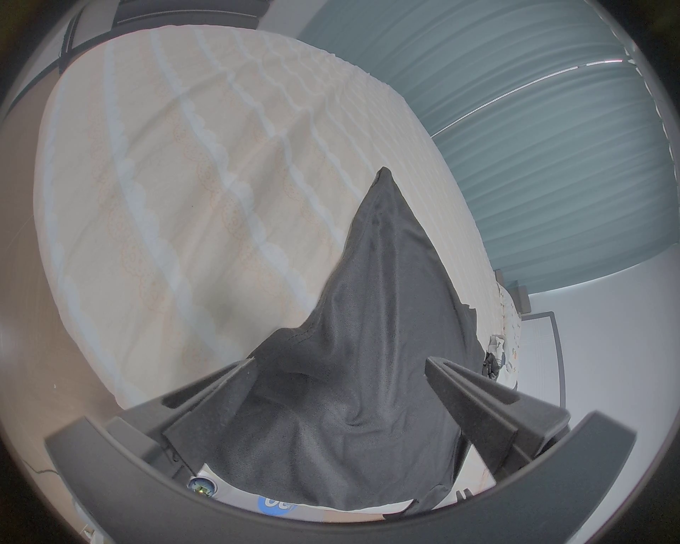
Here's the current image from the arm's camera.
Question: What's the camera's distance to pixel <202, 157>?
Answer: 11.4 cm.

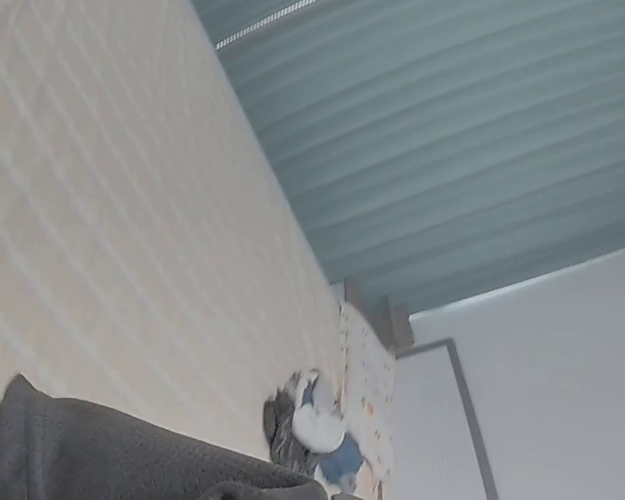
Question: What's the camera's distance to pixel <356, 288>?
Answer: 223.5 cm.

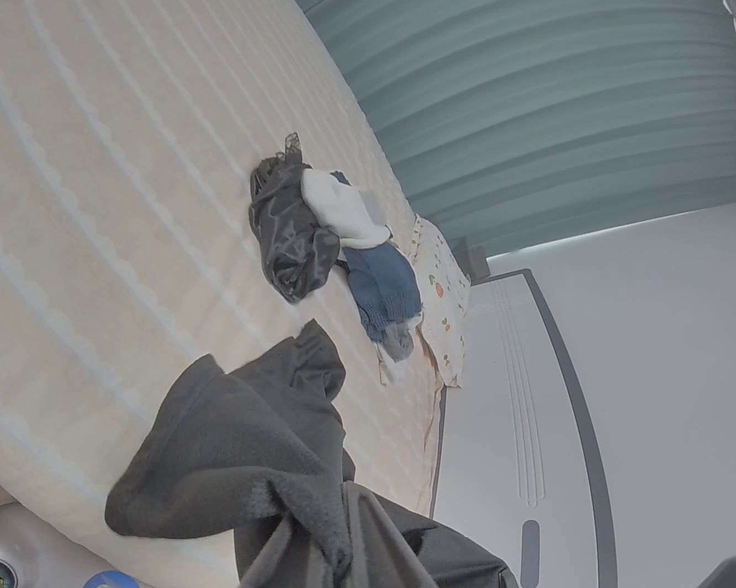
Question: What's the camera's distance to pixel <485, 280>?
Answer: 146.1 cm.

